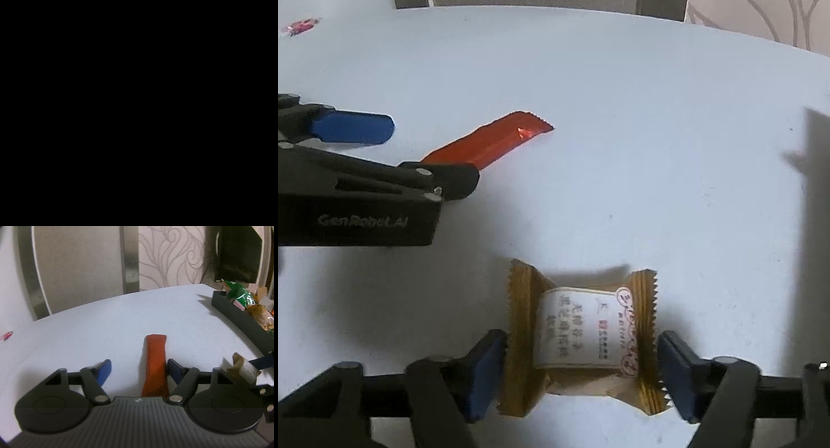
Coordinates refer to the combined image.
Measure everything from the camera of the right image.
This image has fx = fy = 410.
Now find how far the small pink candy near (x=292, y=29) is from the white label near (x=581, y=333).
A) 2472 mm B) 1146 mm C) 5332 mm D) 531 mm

D)

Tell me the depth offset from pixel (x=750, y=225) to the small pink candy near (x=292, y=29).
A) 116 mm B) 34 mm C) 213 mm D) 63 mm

C)

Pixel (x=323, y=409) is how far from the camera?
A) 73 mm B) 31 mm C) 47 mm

A)

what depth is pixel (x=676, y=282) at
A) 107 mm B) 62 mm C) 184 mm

C)

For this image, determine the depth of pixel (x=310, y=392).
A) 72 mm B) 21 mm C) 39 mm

A)

